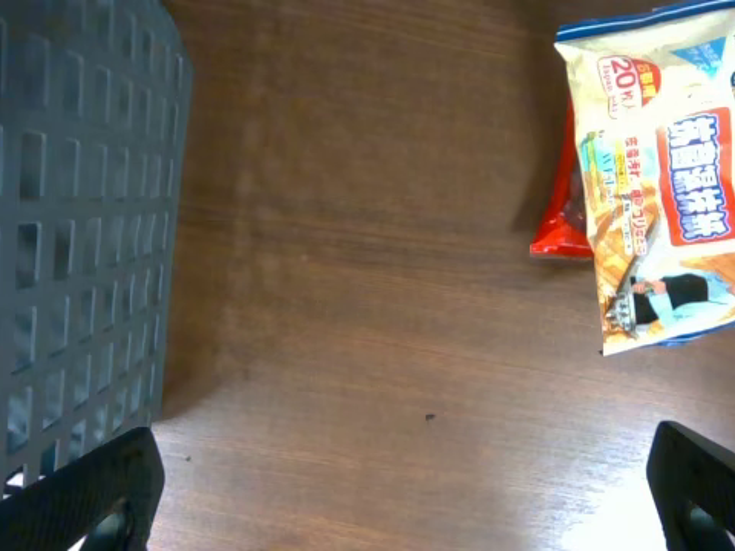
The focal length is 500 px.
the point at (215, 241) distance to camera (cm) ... 40.2
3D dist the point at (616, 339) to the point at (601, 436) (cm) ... 12.4
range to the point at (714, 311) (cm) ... 28.7
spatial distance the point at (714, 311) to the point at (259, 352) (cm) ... 32.6
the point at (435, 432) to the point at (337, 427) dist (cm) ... 8.1
